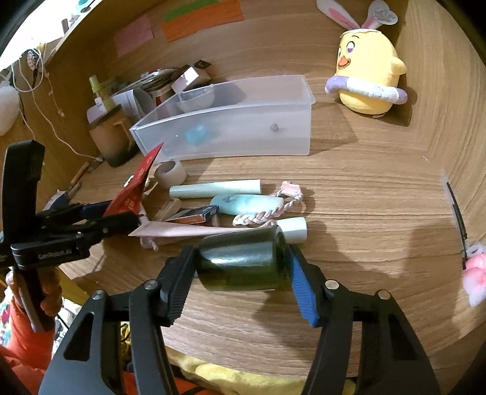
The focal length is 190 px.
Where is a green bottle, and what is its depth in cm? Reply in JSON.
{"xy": [248, 259], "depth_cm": 9.6}
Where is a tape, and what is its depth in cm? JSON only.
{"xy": [171, 173], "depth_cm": 22.2}
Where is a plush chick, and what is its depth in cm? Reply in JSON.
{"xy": [370, 67], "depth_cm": 18.2}
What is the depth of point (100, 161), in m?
0.39
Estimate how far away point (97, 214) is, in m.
0.18
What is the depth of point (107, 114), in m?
0.26
